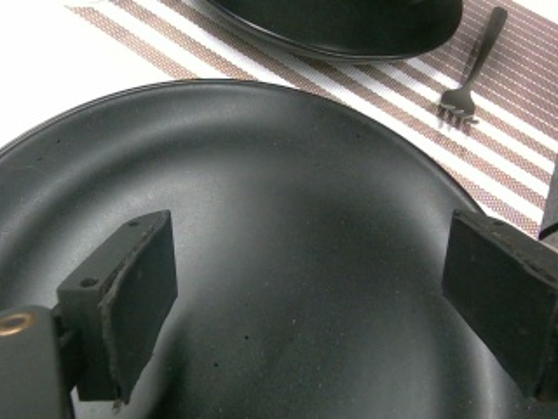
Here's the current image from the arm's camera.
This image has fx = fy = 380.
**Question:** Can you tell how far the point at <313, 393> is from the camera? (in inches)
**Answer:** 5.0in

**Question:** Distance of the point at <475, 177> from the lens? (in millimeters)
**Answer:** 223mm

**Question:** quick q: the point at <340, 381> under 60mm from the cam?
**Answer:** No

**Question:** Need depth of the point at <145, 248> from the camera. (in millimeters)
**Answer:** 80mm

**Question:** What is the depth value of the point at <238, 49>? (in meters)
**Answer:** 0.229m

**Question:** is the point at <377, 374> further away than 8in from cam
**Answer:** No

